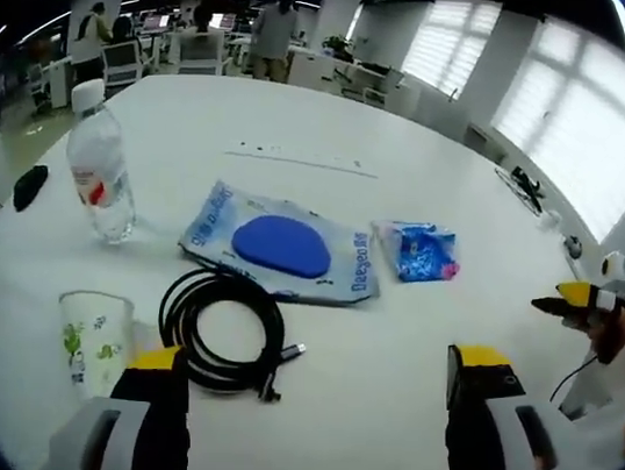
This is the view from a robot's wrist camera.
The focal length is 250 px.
depth difference (point column 332, row 127 farther than point column 310, row 406) ... 42.8 cm
distance from camera to point column 323, row 172 ... 42.7 cm
point column 339, row 271/point column 485, row 218 closer to camera ... point column 339, row 271
point column 151, row 146 depth ... 35.7 cm
